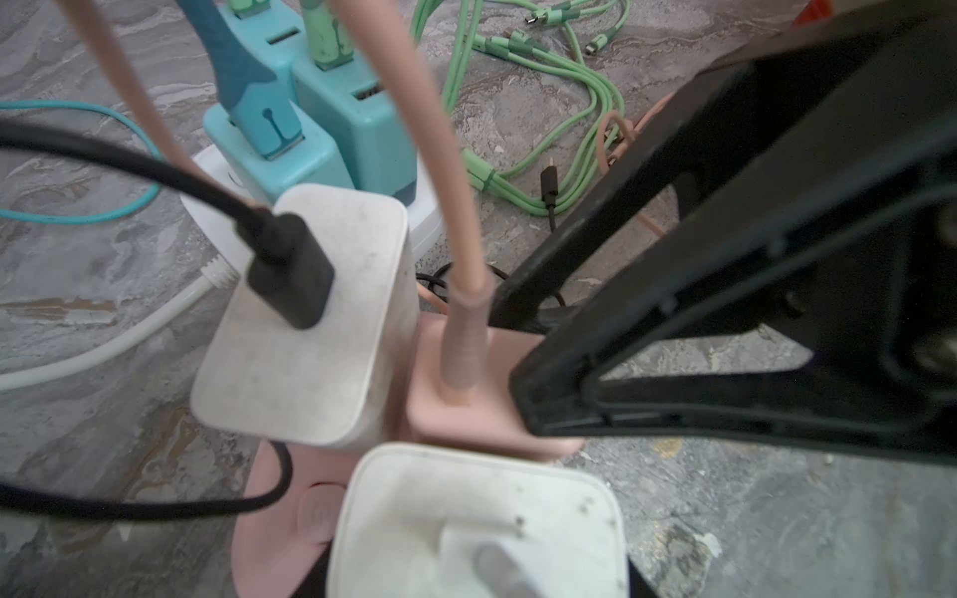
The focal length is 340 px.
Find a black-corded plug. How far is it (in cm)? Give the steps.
Position in the image: (290, 275)
Endpoints: (258, 225), (319, 319)
Apparent size = sqrt((319 - 258)^2 + (319 - 225)^2) = 112 px
Physical size ≈ 2.1 cm
Distance from the camera = focal length * physical size / apparent size = 340 * 2.1 / 112 = 6.4 cm
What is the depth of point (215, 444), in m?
0.135
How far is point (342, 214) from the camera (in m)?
0.080
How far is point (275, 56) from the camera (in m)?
0.115
